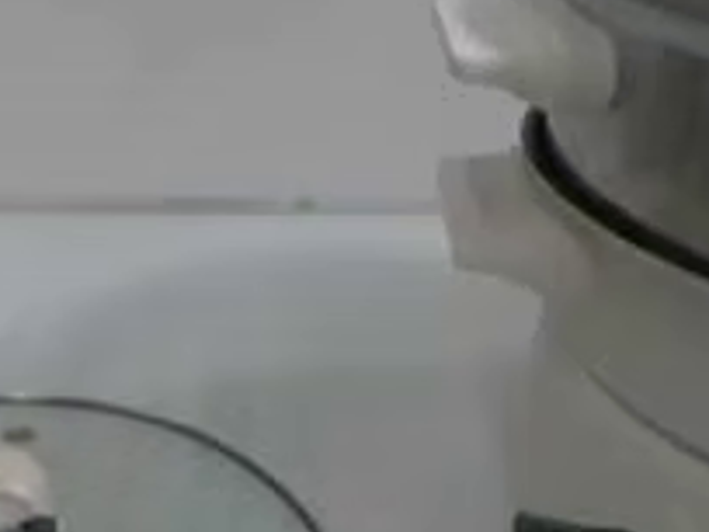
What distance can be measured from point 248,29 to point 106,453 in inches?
11.45

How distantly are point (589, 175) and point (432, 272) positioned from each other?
0.928 ft

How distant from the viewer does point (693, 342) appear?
0.32 metres

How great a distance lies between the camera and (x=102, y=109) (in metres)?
0.67

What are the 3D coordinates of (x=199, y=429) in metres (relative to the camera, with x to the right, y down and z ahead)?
(-0.067, 0.070, 0.488)

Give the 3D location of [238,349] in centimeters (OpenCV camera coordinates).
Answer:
(-5.7, 4.0, 54.7)

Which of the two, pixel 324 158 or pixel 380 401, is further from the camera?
pixel 324 158

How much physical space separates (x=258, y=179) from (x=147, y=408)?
0.743 feet

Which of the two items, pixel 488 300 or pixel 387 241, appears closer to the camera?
pixel 488 300

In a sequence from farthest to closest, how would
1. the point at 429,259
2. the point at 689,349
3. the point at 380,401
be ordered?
the point at 429,259 → the point at 380,401 → the point at 689,349

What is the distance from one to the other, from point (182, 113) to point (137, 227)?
2.87 inches

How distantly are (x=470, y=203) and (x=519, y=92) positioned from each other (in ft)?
0.20

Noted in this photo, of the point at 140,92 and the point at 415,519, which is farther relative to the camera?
the point at 140,92

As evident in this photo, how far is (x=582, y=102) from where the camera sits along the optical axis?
0.33 m

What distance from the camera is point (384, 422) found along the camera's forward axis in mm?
500

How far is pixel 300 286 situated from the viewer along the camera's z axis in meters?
0.61

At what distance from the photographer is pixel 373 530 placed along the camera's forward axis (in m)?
0.44

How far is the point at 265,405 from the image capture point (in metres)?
0.51

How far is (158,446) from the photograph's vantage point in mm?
465

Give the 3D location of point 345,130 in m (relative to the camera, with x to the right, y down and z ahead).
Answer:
(-0.007, -0.080, 0.684)

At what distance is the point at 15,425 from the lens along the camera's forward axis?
1.541ft

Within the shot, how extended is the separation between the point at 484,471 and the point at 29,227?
1.059 feet

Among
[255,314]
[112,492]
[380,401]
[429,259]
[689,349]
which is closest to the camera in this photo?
[689,349]
